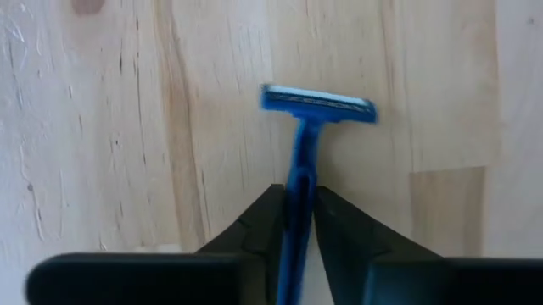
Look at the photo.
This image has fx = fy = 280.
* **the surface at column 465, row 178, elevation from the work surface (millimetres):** 0
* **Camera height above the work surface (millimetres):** 95
